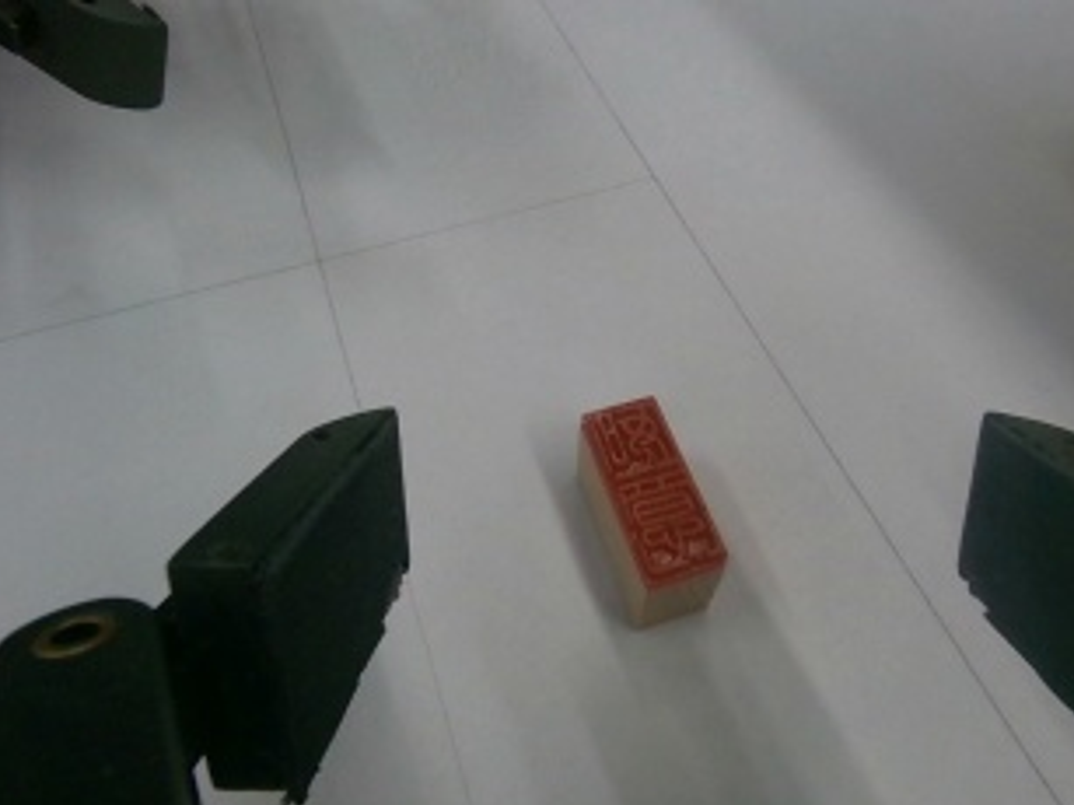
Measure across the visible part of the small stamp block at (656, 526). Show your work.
Actual size ~ 3.9 cm
Edges: (613, 407), (688, 611)
Size in pixels = sqrt((688 - 613)**2 + (611 - 407)**2) = 217 px
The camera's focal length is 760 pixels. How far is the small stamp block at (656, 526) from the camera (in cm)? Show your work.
Distance from the camera = focal length * actual size / size in pixels = 760 * 3.9 / 217 = 13.7 cm
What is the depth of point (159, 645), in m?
0.061
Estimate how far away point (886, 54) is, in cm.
24.9
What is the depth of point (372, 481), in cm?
8.7
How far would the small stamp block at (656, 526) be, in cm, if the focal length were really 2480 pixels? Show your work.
Distance from the camera = focal length * actual size / size in pixels = 2480 * 3.9 / 217 = 44.6 cm
